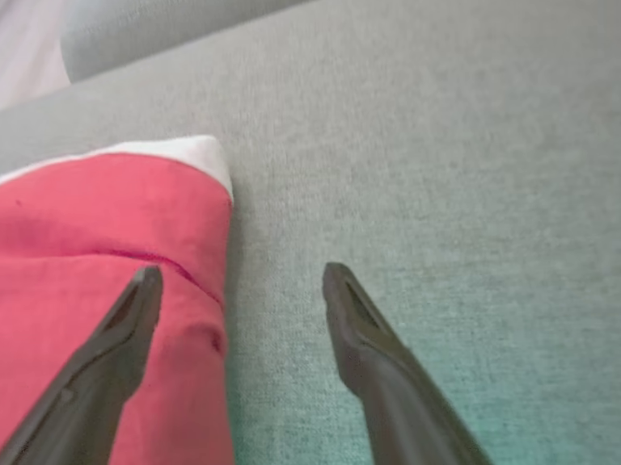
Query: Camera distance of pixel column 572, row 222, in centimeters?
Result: Pixel column 572, row 222 sits about 14.3 cm away.
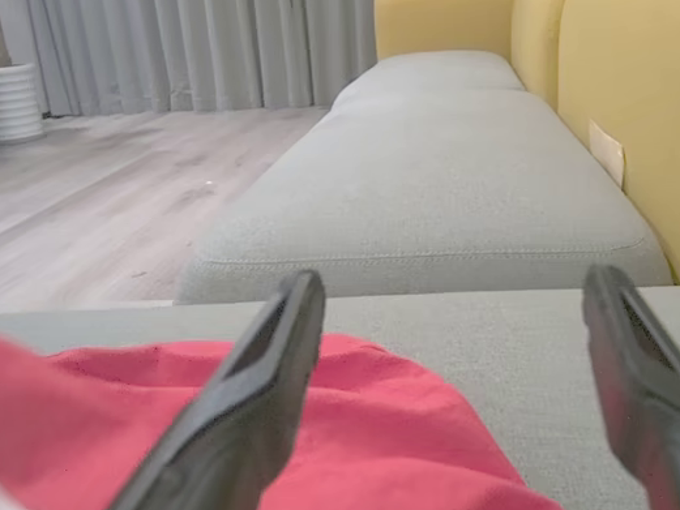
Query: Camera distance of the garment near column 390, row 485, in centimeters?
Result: The garment near column 390, row 485 sits about 23.5 cm away.
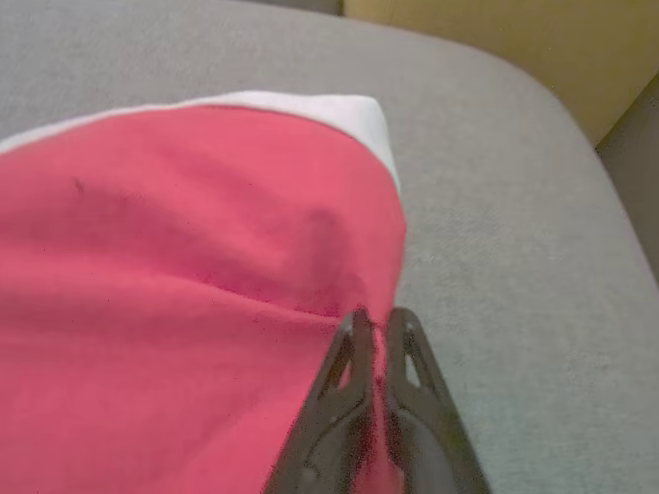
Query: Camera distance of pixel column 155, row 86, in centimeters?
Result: Pixel column 155, row 86 sits about 25.0 cm away.
